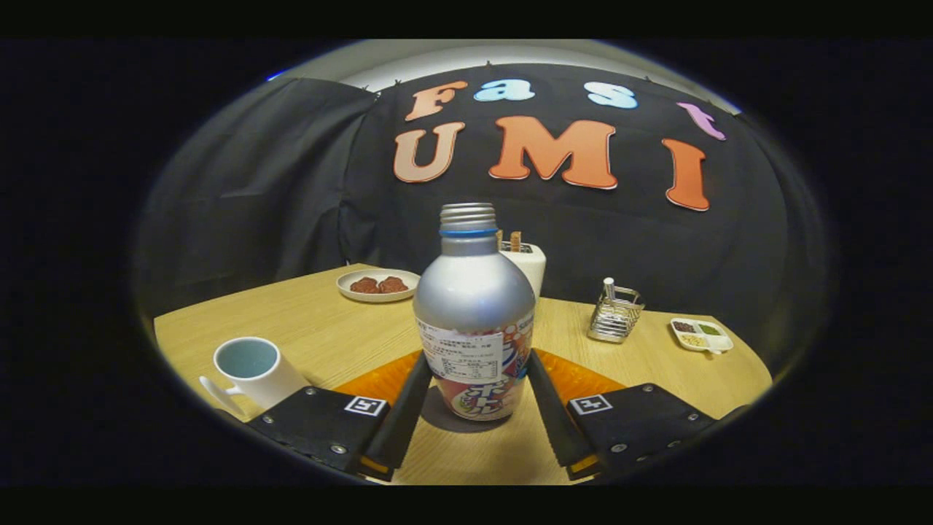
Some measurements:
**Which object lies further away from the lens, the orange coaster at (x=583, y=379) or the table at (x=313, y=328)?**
That's the table.

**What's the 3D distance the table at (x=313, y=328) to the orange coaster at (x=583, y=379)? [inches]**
Straight line: 17.0 inches.

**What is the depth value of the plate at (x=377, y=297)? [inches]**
Maybe 19.2 inches.

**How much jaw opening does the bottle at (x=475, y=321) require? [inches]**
That'd be about 2.3 inches.

